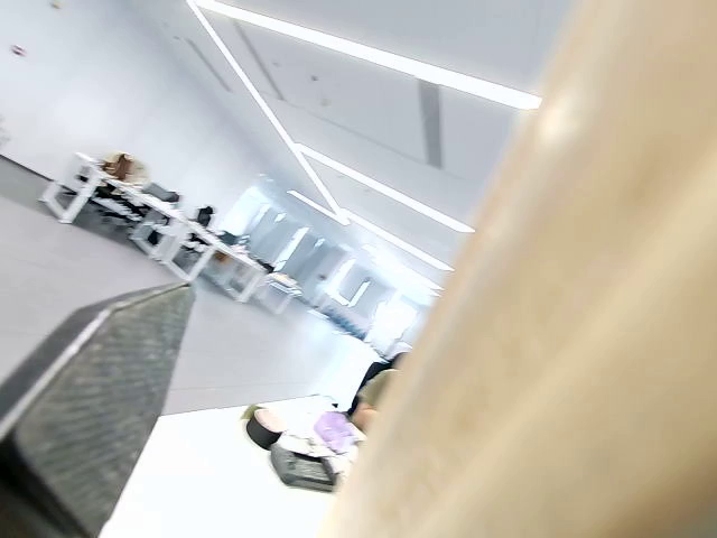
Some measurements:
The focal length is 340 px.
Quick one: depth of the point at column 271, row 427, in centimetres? 80.1 cm
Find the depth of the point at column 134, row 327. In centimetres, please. 6.4 cm
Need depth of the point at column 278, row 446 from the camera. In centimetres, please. 78.6 cm
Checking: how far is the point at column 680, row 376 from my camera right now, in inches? 3.9 in
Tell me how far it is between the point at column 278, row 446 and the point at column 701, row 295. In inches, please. 32.8 in
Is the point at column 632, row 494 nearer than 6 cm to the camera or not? no
